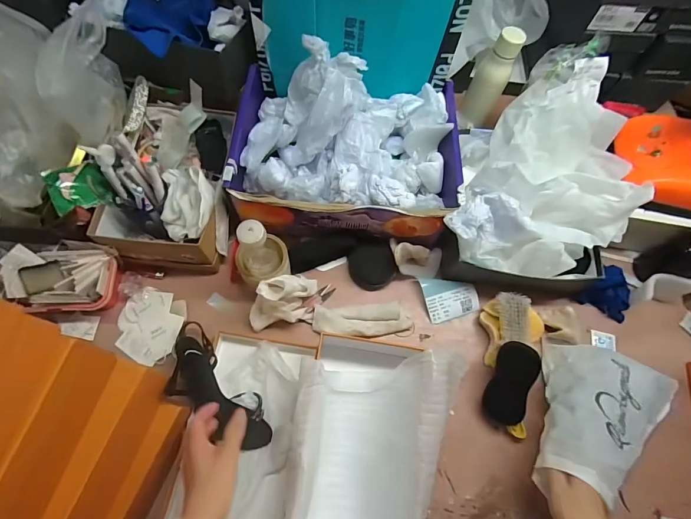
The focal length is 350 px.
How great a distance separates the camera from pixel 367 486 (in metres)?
0.52

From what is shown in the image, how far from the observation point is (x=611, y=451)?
457 millimetres

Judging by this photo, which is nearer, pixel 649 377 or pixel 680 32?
pixel 649 377

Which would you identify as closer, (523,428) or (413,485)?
(413,485)

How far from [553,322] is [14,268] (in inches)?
35.97

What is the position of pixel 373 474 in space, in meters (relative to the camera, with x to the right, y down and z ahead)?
(0.041, 0.317, 0.519)

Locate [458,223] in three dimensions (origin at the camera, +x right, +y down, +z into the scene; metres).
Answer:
(0.176, -0.055, 0.546)

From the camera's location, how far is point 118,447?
42.3 centimetres

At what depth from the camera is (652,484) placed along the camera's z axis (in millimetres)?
645

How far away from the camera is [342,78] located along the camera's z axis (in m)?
0.56

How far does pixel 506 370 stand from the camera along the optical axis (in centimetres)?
58.2

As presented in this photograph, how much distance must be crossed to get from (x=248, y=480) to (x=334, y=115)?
572 mm

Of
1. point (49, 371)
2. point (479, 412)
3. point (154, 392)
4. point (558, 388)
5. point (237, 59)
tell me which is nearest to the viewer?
point (49, 371)

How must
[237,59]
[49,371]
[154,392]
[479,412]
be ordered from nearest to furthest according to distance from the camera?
[49,371] < [154,392] < [479,412] < [237,59]

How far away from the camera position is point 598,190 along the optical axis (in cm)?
57.9

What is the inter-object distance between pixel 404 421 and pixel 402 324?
176 millimetres

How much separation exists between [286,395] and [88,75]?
0.61 metres

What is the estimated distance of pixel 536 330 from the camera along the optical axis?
64.3 centimetres

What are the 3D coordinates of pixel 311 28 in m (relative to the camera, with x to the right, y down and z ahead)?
(-0.059, -0.397, 0.603)

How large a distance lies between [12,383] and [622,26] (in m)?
1.10

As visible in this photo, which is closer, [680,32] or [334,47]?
[334,47]

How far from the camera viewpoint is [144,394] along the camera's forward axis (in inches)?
17.59

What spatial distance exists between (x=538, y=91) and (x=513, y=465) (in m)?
0.65
